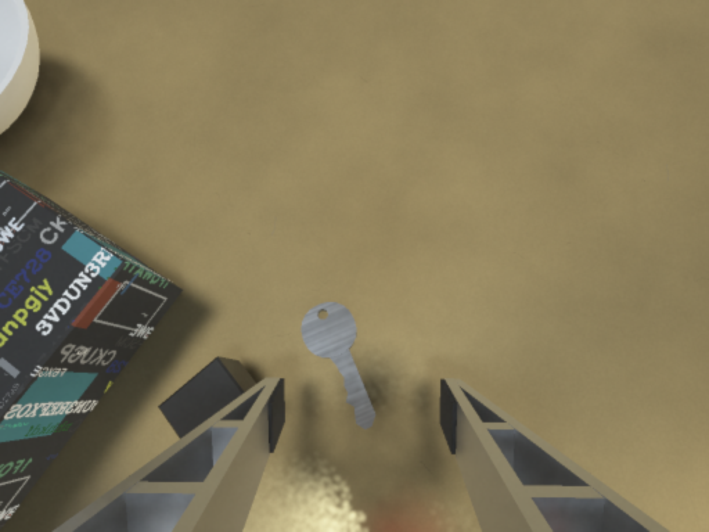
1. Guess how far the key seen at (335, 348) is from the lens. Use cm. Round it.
15 centimetres.
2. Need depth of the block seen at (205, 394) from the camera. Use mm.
127 millimetres.
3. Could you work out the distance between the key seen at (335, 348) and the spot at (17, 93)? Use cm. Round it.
16 centimetres.
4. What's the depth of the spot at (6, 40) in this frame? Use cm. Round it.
19 centimetres.
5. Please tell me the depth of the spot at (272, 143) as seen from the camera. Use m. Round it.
0.18 metres.
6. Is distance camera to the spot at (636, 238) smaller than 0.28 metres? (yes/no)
Yes.
